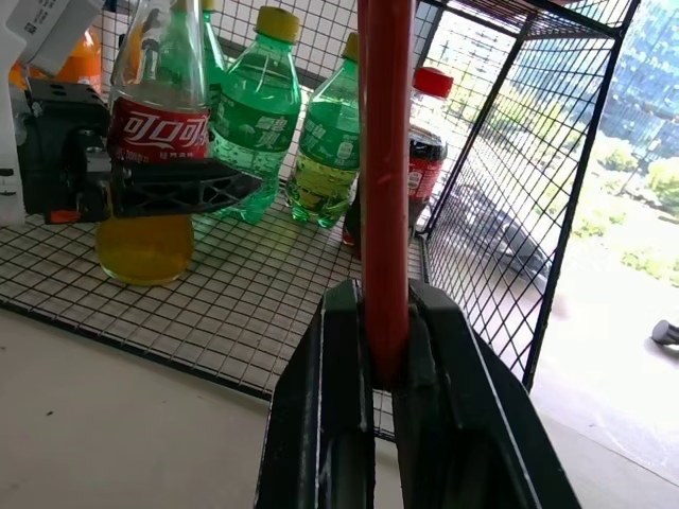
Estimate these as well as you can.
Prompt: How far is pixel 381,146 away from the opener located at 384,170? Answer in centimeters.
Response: 0.4 centimeters

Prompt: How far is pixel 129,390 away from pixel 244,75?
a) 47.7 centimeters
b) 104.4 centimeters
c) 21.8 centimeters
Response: c) 21.8 centimeters

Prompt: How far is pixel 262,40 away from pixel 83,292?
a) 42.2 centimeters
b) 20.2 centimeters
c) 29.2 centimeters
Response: b) 20.2 centimeters

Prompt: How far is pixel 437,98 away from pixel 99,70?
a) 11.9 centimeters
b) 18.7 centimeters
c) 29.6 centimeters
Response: c) 29.6 centimeters

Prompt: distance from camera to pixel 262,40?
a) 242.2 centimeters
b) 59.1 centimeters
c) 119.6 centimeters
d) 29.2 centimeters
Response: d) 29.2 centimeters

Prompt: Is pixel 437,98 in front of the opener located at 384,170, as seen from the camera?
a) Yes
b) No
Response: b) No

